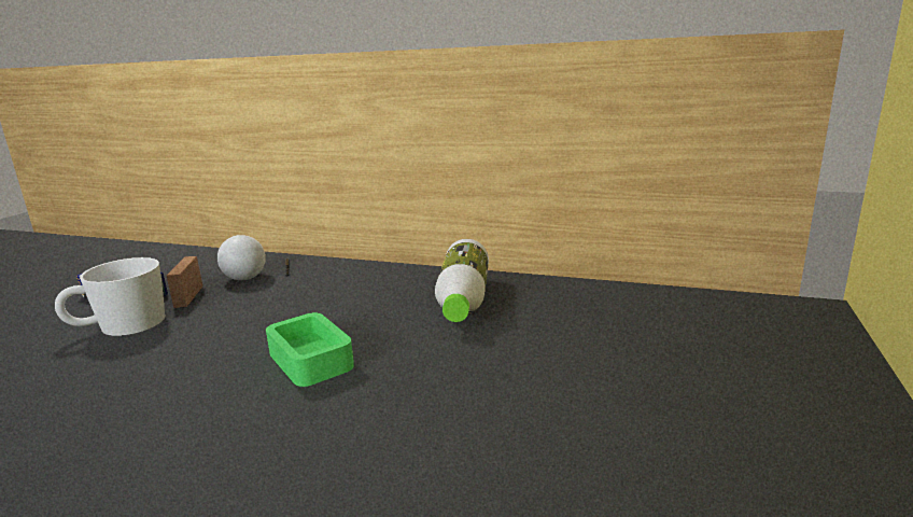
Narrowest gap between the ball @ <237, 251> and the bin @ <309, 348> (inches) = 8.4 inches
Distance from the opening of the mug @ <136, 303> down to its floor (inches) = 2.7 inches
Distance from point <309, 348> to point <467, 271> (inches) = 8.0 inches
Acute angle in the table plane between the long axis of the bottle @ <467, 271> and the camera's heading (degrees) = 7 deg
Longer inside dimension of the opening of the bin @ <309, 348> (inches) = 3.2 inches
